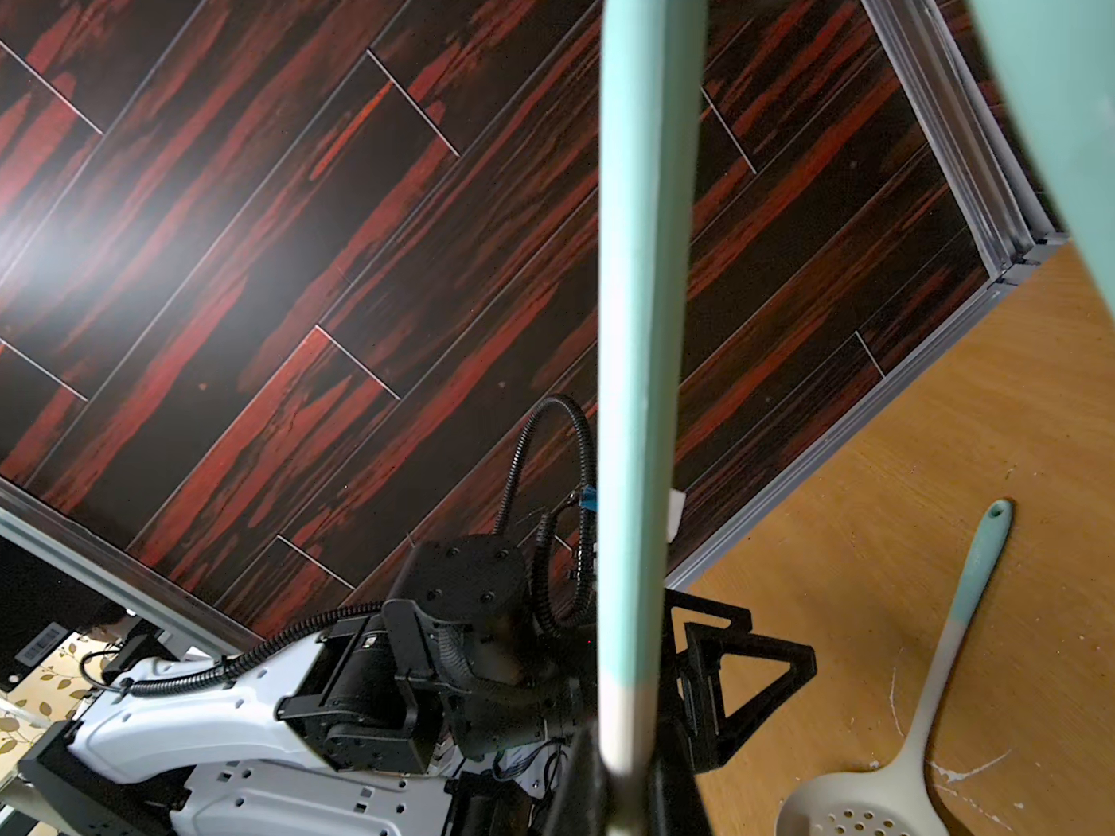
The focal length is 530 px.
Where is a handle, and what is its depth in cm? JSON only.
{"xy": [994, 526], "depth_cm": 42.4}
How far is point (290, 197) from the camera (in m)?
0.528
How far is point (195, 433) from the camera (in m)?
0.598
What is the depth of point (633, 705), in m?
0.075
